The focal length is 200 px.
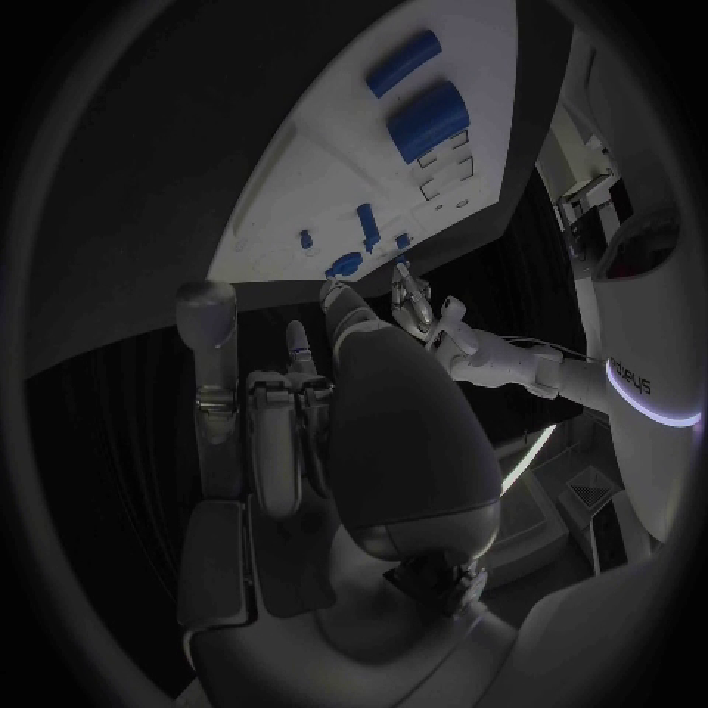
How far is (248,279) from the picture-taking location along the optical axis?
28.6 centimetres

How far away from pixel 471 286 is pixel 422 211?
3.253 feet

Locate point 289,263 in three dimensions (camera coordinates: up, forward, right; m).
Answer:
(0.116, 0.299, -0.095)

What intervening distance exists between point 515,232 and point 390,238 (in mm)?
1232

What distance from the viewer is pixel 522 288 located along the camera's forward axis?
973 millimetres

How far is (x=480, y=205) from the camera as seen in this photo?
0.29 meters

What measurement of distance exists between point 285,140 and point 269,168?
23 millimetres

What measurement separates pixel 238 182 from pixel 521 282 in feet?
4.93

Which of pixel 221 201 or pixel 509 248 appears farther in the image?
pixel 509 248

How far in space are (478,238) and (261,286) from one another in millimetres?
623

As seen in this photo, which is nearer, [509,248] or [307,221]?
[307,221]

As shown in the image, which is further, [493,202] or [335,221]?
[493,202]

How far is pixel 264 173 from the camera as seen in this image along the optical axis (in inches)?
5.06

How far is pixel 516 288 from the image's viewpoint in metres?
1.00

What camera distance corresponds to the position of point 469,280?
1.04m

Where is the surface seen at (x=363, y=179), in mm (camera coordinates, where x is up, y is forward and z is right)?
(139, 169, 15)

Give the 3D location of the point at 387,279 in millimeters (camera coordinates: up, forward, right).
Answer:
(201, 654, 132)

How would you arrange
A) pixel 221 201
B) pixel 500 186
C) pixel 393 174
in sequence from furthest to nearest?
pixel 500 186 > pixel 393 174 > pixel 221 201

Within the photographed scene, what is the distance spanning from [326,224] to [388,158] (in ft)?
0.31

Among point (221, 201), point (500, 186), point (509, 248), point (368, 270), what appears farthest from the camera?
point (509, 248)

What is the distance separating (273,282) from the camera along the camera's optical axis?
34.6cm

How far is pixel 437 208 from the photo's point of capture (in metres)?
0.27

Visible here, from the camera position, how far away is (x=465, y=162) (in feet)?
0.52
